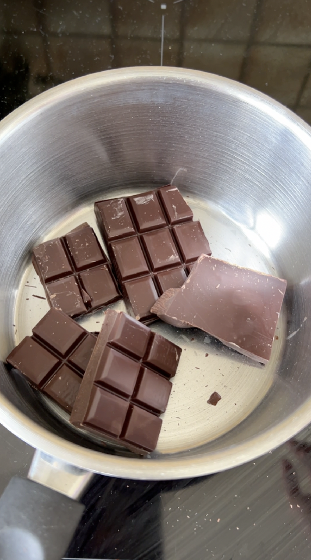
1. How far off is the broken chocolate chunk at (227, 305) from whoever took this picture?
The camera is separated from the broken chocolate chunk at (227, 305) by 31.5cm.
2. Give the true size of the chocolate piece at (126, 384) along its longest axis.
The longest visible dimension of the chocolate piece at (126, 384) is 6.7cm.
3. From where this photo was taken, how far away is the chocolate piece at (126, 384)?
In camera coordinates, the chocolate piece at (126, 384) has a depth of 29.2cm.
